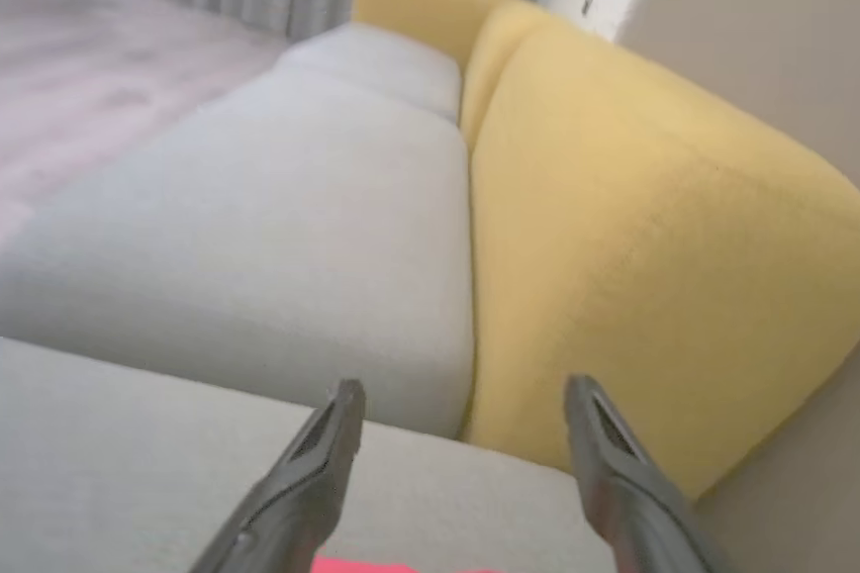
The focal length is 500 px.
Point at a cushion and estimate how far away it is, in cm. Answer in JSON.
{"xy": [247, 263], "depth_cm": 58.7}
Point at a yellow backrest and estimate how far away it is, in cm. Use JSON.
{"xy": [682, 248], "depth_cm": 42.4}
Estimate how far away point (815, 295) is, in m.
0.44
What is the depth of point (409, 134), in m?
1.15
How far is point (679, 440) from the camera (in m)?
0.56
